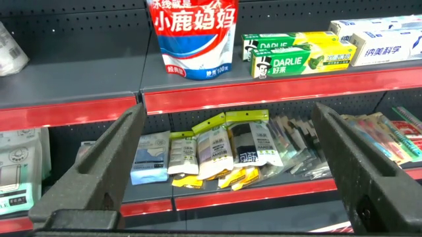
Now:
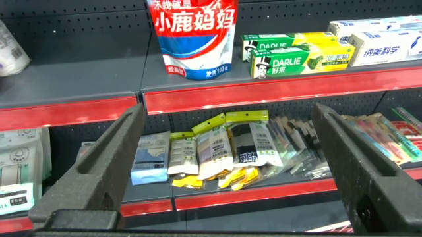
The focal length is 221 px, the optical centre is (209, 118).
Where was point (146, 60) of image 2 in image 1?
[145, 60]
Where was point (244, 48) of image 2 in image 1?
[245, 47]
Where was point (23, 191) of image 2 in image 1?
[22, 191]
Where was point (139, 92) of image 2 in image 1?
[138, 92]
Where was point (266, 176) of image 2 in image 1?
[266, 176]
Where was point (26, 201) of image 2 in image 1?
[25, 201]
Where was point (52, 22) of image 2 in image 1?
[51, 21]
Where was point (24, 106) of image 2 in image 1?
[22, 106]
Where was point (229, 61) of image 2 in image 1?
[229, 61]
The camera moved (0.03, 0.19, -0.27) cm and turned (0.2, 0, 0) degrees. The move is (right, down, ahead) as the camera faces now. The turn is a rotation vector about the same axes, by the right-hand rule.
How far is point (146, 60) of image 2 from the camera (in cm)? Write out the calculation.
In image 1: (145, 60)
Lens distortion: small
Corrected for the turn = (145, 60) rotated by (-0.2, 0, 0) degrees = (145, 61)
Disparity in x = 145 − 146 = -1 px, too small to triangulate
Depth ≈ 48.0 cm
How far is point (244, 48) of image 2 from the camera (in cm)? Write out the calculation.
In image 1: (245, 47)
Lens distortion: small
Corrected for the turn = (245, 47) rotated by (-0.2, 0, 0) degrees = (245, 48)
Disparity in x = 245 − 244 = 1 px, too small to triangulate
Depth ≈ 43.1 cm
